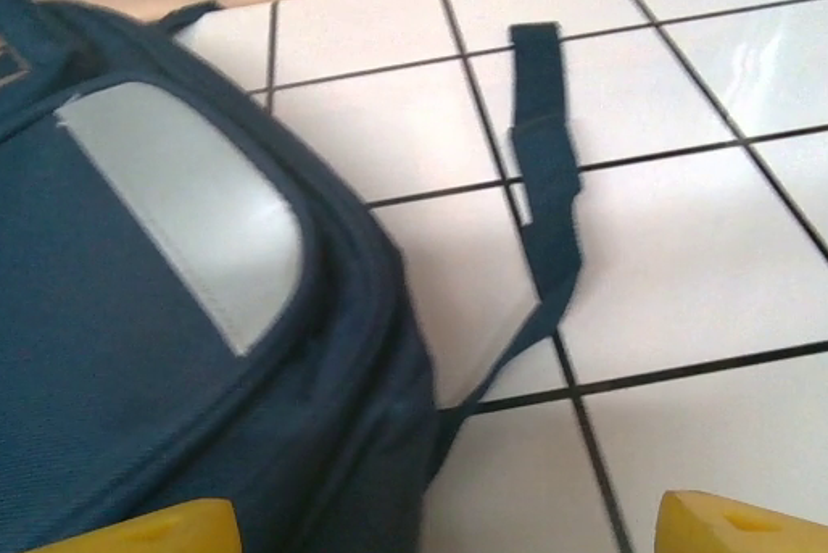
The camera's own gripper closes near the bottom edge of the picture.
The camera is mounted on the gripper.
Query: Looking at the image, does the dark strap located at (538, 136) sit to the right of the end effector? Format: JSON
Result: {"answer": true}
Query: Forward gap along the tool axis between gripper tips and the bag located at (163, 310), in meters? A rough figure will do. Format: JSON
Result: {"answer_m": 0.07}
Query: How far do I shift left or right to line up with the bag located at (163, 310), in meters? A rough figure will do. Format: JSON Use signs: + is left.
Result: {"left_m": 0.07}
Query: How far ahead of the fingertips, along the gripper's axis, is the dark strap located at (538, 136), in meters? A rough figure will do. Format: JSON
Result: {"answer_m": 0.21}
